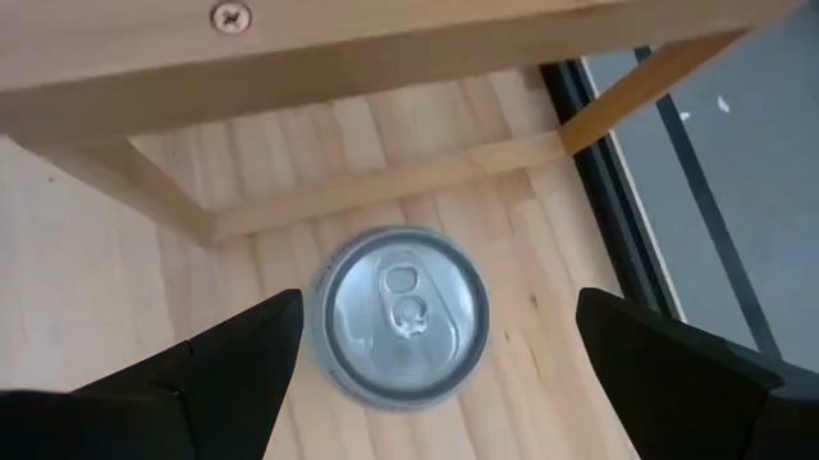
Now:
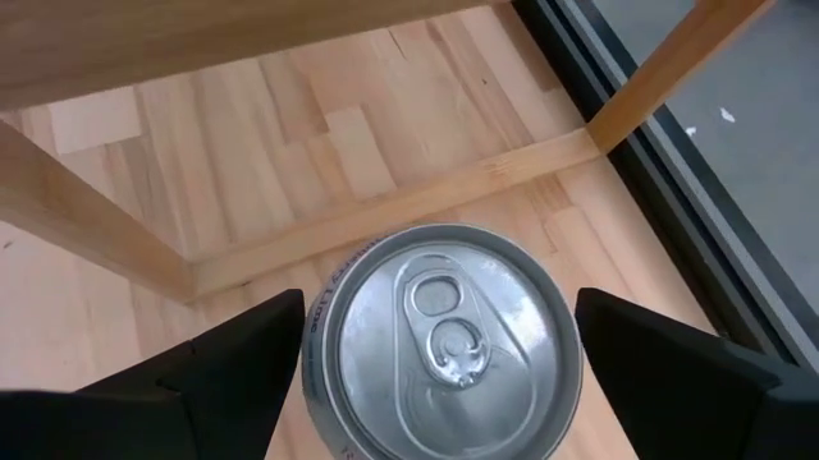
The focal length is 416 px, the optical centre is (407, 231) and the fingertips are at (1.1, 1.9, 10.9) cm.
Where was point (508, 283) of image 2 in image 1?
[452, 275]
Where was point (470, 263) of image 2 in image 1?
[427, 258]
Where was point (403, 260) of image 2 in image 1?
[383, 255]
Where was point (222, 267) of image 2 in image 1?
[234, 220]
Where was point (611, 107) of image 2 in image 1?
[581, 118]
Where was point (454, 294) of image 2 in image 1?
[413, 279]
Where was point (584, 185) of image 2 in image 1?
[546, 182]
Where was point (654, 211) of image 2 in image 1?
[601, 211]
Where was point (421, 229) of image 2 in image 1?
[396, 233]
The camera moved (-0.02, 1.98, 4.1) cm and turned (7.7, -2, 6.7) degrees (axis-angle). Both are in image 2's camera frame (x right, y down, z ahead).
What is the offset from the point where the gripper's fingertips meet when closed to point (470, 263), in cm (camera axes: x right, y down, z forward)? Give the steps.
Same point in image 1: (427, 258)
Lens distortion: small
Corrected for the turn = (427, 258) rotated by (-7.7, 2, -6.7) degrees = (448, 312)
Shift in y = 312 - 263 = 49 px
Pixels from centre = 312 - 231 = 81 px
Depth = (focal length * move down - pixels from centre * move ahead) / shift = (416 * 1.98 - 81 * 4.1) / 49 = (823.68 - 332.1) / 49 = 491.58 / 49 = 10.0 cm
Right of the camera = (x - centre x) * depth / focal length = (470 - 407) * 10.0 / 416 = 1.5 cm
Down from the camera = (y - centre y) * depth / focal length = (263 - 231) * 10.0 / 416 = 0.8 cm
Offset = (right, down, depth) - fingertips = (1.5, 0.8, 10.0) - (1.1, 1.9, 10.9) = (0.4, -1.1, -0.9) cm
If I closed now, would that point be between the fingertips? maybe
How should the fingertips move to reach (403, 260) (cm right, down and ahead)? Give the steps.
Same point in image 1: (383, 255)
Lens distortion: small
Corrected for the turn = (383, 255) rotated by (-7.7, 2, -6.7) degrees = (404, 314)
Shift in y = 314 - 260 = 54 px
Pixels from centre = 314 - 231 = 83 px
Depth = (focal length * move down - pixels from centre * move ahead) / shift = (416 * 1.98 - 83 * 4.1) / 54 = (823.68 - 340.3) / 54 = 483.38 / 54 = 9.0 cm
Right of the camera = (x - centre x) * depth / focal length = (403 - 407) * 9.0 / 416 = -0.1 cm
Down from the camera = (y - centre y) * depth / focal length = (260 - 231) * 9.0 / 416 = 0.6 cm
Offset = (right, down, depth) - fingertips = (-0.1, 0.6, 9.0) - (1.1, 1.9, 10.9) = (-1.2, -1.3, -1.9) cm
If I closed now, would that point be between the fingertips? no
